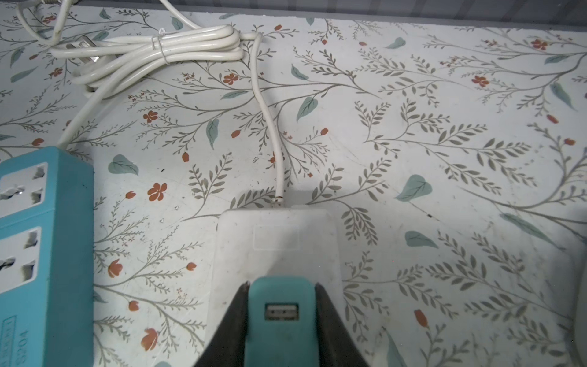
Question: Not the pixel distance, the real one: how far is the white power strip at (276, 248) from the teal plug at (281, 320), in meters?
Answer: 0.054 meters

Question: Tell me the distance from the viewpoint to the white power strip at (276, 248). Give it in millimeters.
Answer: 128 millimeters

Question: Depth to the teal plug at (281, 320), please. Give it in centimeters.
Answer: 7.5 centimeters

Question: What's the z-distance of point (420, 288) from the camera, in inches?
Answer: 5.6 inches

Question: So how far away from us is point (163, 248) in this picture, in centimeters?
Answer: 16.0 centimeters

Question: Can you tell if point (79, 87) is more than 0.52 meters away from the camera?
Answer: no

